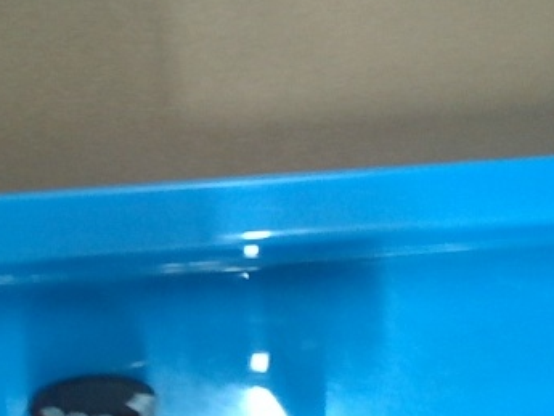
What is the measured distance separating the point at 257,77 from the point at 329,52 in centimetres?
1.9

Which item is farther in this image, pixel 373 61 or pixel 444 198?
pixel 373 61

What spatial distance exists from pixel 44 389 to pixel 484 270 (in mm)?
116

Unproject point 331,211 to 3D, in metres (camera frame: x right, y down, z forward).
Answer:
(0.011, 0.001, 0.129)

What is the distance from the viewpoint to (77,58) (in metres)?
0.147

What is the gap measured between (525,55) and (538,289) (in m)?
0.060

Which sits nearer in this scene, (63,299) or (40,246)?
(40,246)

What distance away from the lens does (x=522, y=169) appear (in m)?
0.136

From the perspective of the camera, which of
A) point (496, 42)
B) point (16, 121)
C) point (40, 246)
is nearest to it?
point (40, 246)

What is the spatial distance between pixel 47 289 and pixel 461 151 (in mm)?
111

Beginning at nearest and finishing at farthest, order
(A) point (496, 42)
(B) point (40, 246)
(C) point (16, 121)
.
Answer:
(B) point (40, 246) < (C) point (16, 121) < (A) point (496, 42)

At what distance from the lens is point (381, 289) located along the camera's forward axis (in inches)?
6.45

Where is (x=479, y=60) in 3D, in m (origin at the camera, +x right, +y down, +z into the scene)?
(0.050, -0.037, 0.166)

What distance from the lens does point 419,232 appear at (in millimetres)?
136

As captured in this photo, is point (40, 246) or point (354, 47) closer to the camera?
point (40, 246)

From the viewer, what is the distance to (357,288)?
0.162 metres

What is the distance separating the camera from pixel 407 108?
0.537ft

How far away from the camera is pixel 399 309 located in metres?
0.165

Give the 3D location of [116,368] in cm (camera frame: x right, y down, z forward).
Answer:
(-4.1, 4.1, 15.3)

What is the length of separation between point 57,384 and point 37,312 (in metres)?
0.019

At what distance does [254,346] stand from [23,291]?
60 mm

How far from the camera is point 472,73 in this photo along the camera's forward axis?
0.545 ft

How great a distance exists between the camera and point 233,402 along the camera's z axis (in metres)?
0.160
